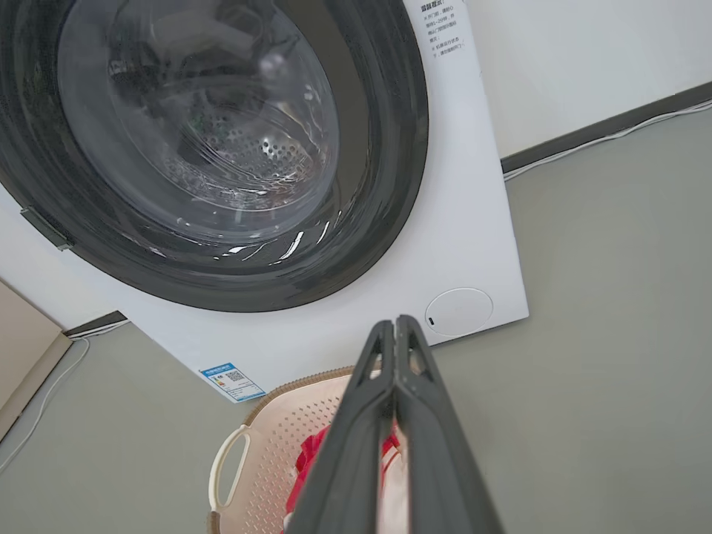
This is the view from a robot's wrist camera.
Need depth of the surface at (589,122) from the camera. It's roughly 814 mm from the lens.
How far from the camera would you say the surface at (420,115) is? Its depth is about 375 mm.
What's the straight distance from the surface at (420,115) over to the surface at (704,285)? I get 493 mm.
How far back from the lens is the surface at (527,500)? The depth is 416 mm.
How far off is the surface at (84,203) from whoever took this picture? Its depth is about 475 mm.
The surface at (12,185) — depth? 443 mm or so.
